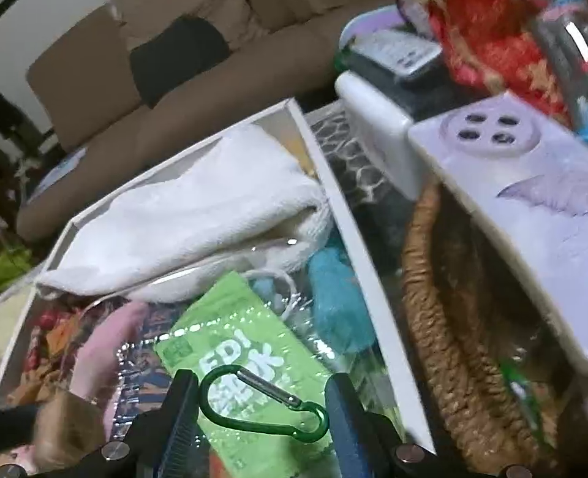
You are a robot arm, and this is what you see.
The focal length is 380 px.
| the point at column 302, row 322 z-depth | 20 cm |
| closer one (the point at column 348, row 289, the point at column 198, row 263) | the point at column 348, row 289 |
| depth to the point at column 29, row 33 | 130 cm |
